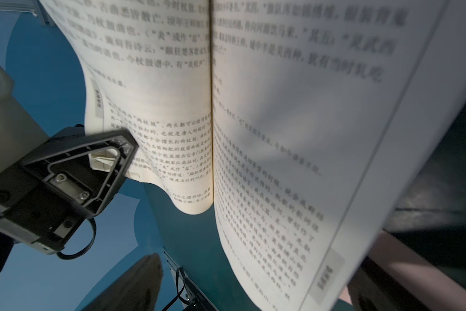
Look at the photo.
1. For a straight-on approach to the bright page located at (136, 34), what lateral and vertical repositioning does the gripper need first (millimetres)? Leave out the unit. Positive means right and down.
(-48, -95)
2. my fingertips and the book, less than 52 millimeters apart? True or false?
false
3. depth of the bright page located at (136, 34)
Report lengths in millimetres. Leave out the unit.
86
